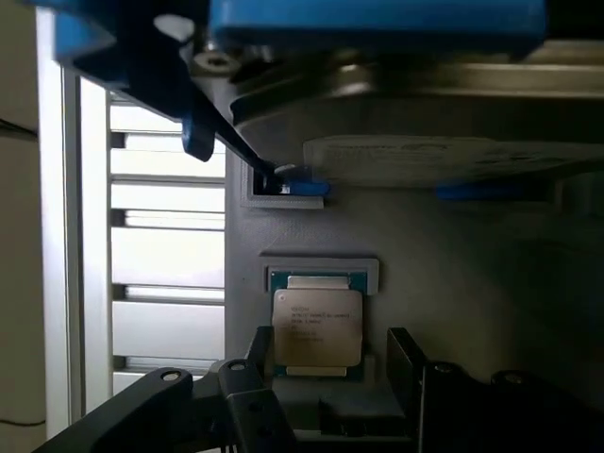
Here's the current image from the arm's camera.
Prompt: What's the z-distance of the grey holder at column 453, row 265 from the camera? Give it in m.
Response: In camera coordinates, the grey holder at column 453, row 265 has a depth of 0.181 m.

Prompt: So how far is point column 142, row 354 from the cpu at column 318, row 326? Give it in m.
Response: Taking depth into account, point column 142, row 354 and the cpu at column 318, row 326 are 0.098 m apart.

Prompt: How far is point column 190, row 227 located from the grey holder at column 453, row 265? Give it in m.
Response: The 3D distance between point column 190, row 227 and the grey holder at column 453, row 265 comes to 0.133 m.

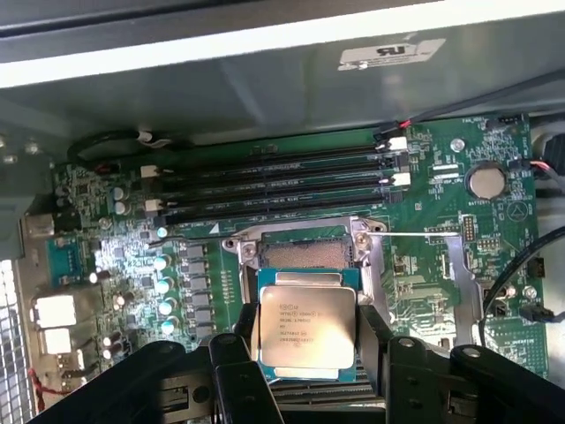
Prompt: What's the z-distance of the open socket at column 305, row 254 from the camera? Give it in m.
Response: In camera coordinates, the open socket at column 305, row 254 has a depth of 0.216 m.

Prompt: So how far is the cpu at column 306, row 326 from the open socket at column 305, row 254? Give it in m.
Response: Taking depth into account, the cpu at column 306, row 326 and the open socket at column 305, row 254 are 0.079 m apart.

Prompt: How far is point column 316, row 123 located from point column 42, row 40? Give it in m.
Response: The 3D distance between point column 316, row 123 and point column 42, row 40 comes to 0.148 m.

